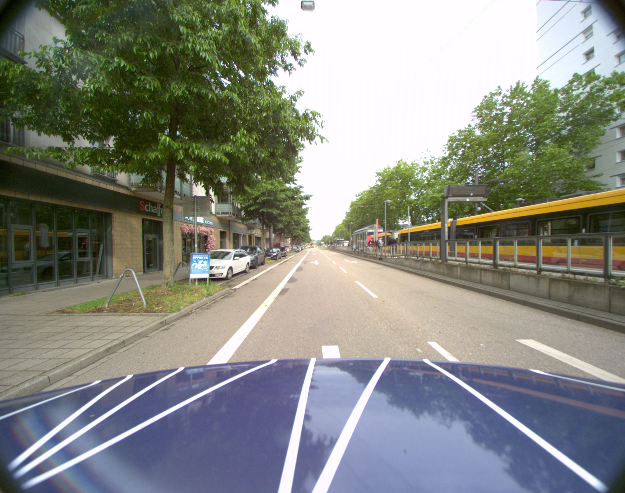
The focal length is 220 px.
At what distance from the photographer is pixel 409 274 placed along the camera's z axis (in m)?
11.1

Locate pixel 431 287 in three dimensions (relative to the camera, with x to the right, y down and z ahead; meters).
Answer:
(4.31, 1.41, 8.03)

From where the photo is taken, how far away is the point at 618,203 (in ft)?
26.3

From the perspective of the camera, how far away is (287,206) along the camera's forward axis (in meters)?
20.0

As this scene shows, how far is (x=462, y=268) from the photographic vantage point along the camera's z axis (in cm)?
793

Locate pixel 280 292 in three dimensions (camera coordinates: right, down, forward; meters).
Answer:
(-1.24, 1.63, 8.14)

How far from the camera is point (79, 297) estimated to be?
6965mm

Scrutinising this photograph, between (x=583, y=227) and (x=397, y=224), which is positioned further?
(x=397, y=224)

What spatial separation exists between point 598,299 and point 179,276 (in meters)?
14.9

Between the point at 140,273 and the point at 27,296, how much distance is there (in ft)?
14.7

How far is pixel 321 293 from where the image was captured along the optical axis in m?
7.70

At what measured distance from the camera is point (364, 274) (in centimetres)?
1212

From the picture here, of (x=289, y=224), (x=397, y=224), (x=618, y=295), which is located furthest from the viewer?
(x=397, y=224)

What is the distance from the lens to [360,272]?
1281 cm

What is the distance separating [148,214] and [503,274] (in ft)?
50.8

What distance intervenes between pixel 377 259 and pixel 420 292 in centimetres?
1139

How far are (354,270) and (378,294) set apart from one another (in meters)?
6.65

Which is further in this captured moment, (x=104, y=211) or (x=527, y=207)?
(x=527, y=207)

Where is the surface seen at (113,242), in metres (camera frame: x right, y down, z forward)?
(-8.96, -0.30, 9.84)

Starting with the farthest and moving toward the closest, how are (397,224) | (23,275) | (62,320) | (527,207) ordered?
(397,224)
(527,207)
(23,275)
(62,320)

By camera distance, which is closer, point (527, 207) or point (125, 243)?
point (125, 243)

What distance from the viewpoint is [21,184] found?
666cm

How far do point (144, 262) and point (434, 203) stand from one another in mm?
33157
